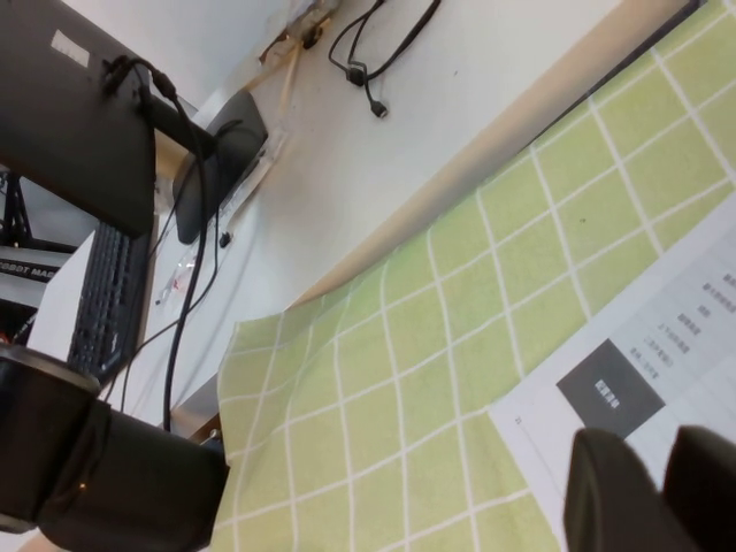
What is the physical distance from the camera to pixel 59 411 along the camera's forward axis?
36.2 centimetres

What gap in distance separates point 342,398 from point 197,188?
1.576 ft

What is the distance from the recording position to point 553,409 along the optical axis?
283 millimetres

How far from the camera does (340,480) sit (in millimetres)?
359

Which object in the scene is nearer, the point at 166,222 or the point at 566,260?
the point at 566,260

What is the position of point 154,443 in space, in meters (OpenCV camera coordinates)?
(-0.123, 0.088, 0.411)

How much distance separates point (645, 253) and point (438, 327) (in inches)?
4.41

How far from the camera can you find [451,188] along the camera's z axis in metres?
0.45

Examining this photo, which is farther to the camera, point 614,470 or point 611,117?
point 611,117

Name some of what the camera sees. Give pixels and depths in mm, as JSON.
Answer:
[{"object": "keyboard", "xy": [110, 298], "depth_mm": 832}]

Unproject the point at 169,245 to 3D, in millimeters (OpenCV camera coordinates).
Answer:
(-224, -53, 800)

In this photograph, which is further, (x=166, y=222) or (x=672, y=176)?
(x=166, y=222)

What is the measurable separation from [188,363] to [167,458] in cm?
20.8

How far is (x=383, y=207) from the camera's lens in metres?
0.47

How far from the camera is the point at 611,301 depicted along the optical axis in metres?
0.29

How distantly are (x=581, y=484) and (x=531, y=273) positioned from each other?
230 mm

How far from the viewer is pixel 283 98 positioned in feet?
2.36

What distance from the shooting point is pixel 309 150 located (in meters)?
0.61
